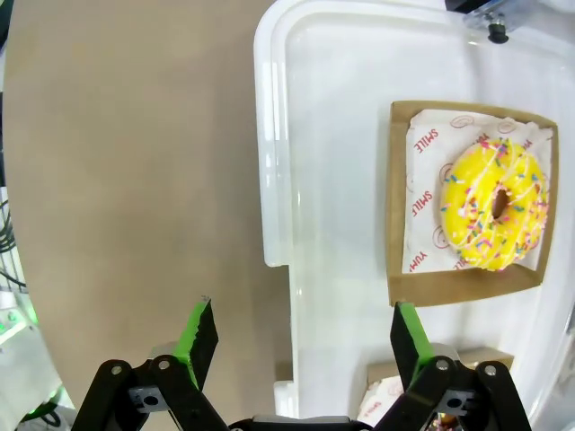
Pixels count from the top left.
Operator: From where this photo was taken, how far away is the spot at (397, 239), in inches? Return JSON.
Robot: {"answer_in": 8.7}
Operator: How far off is the spot at (553, 207) from whoever took this picture, in inches? Return JSON.
Robot: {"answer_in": 7.5}
Operator: What distance is the spot at (334, 247) from the camera at, in inches? Return JSON.
Robot: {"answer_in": 8.8}
Operator: What distance separates the spot at (334, 247) from the spot at (452, 18), in inches? Return JSON.
Robot: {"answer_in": 7.3}
Operator: Give the depth of the spot at (432, 178) relative to the camera. (Unit: inches) Return JSON.
Robot: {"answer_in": 8.4}
Operator: i need the depth for the spot at (452, 18)
(Unit: inches) Return JSON.
Robot: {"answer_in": 6.8}
Operator: The spot at (160, 120) — depth, in inches? Return JSON.
Robot: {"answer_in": 8.2}
Operator: Need depth of the spot at (180, 267) from the camera. (Unit: inches) Return JSON.
Robot: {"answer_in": 9.1}
